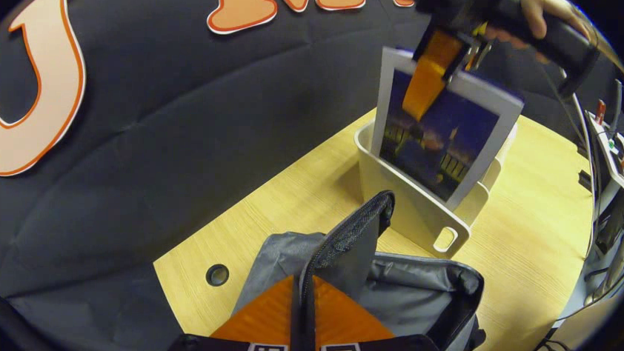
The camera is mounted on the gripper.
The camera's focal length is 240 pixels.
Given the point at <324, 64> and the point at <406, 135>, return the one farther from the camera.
The point at <324, 64>.
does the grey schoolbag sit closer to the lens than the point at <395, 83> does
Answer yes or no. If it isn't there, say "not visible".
No.
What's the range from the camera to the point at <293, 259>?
39.4 centimeters.
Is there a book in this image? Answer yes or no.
Yes.
